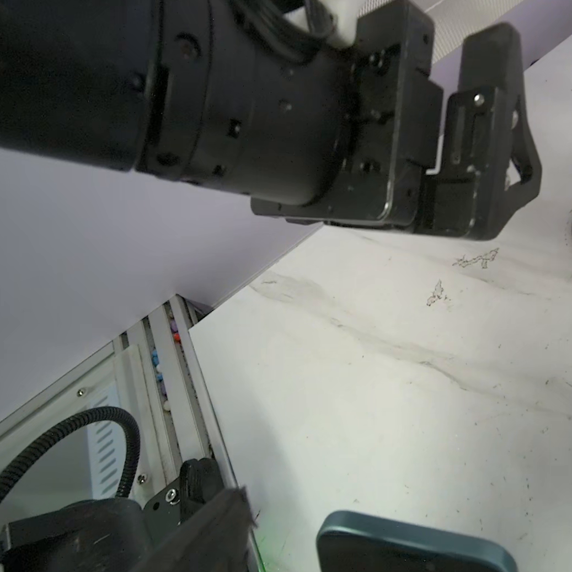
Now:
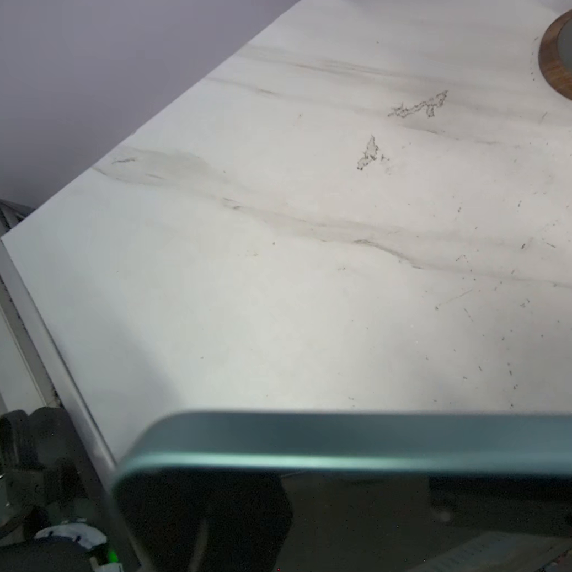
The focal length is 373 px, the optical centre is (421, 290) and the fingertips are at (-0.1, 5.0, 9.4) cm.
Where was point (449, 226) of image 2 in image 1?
[491, 358]
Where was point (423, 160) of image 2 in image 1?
[476, 303]
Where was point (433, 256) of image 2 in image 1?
[476, 382]
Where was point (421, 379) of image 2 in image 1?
[459, 479]
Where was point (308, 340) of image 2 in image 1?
[380, 435]
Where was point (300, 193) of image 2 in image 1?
[384, 320]
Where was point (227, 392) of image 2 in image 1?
[321, 466]
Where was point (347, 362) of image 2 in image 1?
[406, 457]
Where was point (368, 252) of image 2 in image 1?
[429, 372]
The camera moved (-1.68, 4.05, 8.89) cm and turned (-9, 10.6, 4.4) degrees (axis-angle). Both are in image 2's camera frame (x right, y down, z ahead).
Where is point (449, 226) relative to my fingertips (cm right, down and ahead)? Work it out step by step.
In image 1: (491, 358)
Lens distortion: small, but non-square pixels can throw off triangulation
Estimated depth: about 24.5 cm
Right of the camera: about 1.9 cm
Down from the camera: about -4.0 cm
From the fingertips = (right, down, depth) - fingertips = (1.9, -4.0, 24.5) - (-0.1, 5.0, 9.4) = (2.0, -9.0, 15.1) cm
Between the fingers? no
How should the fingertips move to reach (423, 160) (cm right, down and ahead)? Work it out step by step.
In image 1: (476, 303)
Lens distortion: small, but non-square pixels can throw off triangulation
Estimated depth: about 26.5 cm
Right of the camera: about 0.2 cm
Down from the camera: about -8.7 cm
From the fingertips = (right, down, depth) - fingertips = (0.2, -8.7, 26.5) - (-0.1, 5.0, 9.4) = (0.3, -13.7, 17.1) cm
Between the fingers? no
